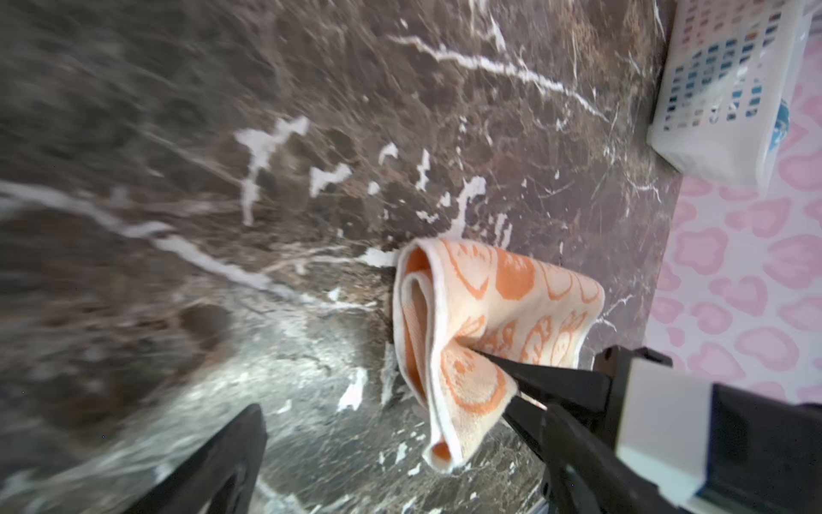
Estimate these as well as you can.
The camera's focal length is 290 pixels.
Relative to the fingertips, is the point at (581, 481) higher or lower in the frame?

lower

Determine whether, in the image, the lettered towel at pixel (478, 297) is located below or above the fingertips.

above

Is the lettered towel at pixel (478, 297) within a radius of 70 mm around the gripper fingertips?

no

